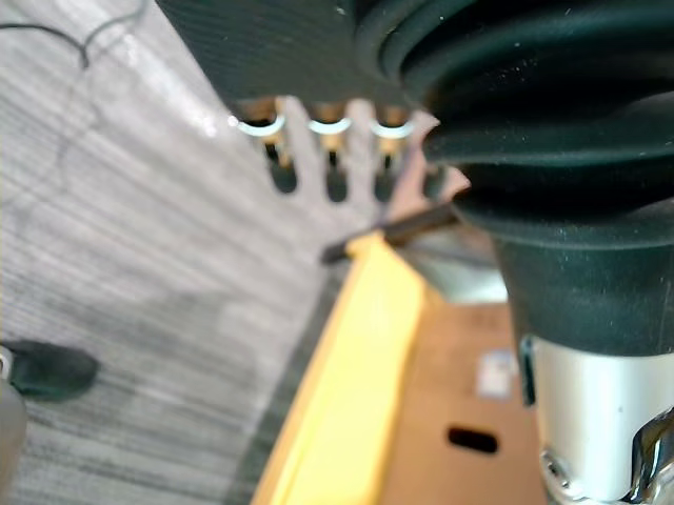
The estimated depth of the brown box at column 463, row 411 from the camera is forty-two centimetres.
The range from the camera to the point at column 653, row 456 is six centimetres.
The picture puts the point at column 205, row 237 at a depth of fifty-nine centimetres.
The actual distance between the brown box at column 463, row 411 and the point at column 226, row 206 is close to fifty-three centimetres.
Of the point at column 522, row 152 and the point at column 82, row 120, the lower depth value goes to the point at column 522, row 152.
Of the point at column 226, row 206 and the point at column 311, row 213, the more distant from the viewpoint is the point at column 311, row 213.
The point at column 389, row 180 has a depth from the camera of fourteen centimetres.
